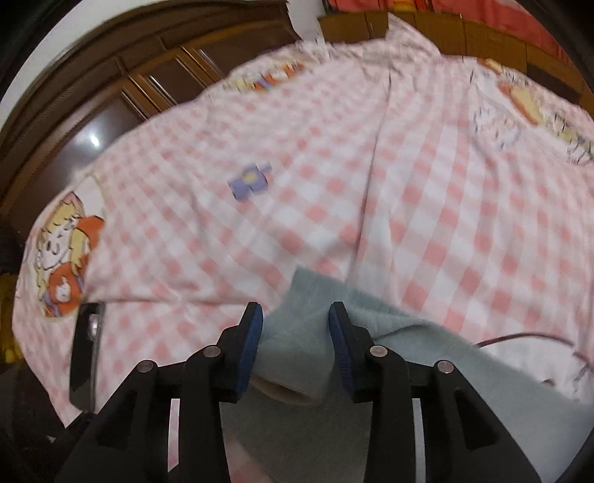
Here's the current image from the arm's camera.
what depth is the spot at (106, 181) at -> 322 millimetres.
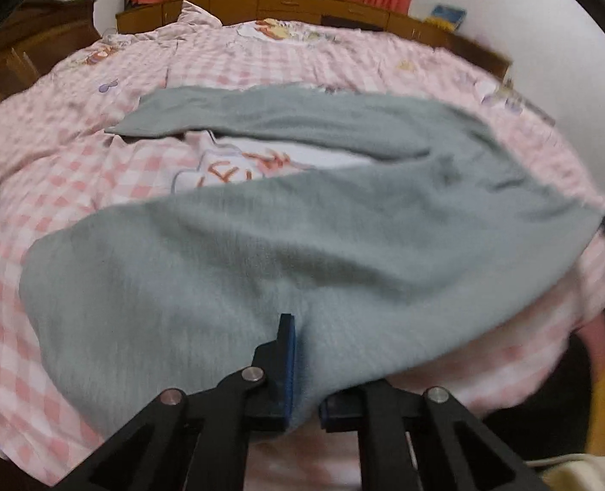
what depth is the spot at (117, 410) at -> 86 millimetres.
